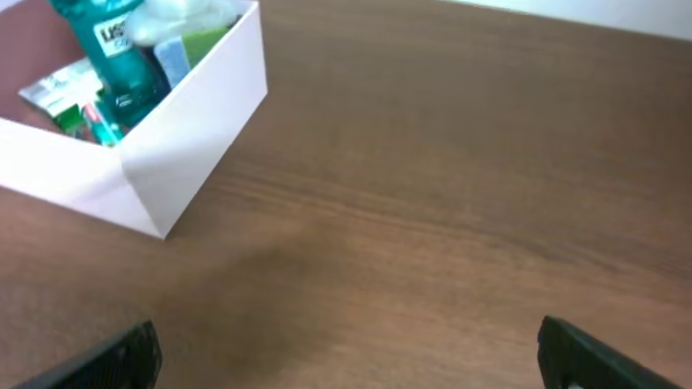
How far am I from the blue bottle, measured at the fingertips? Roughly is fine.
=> 12 inches
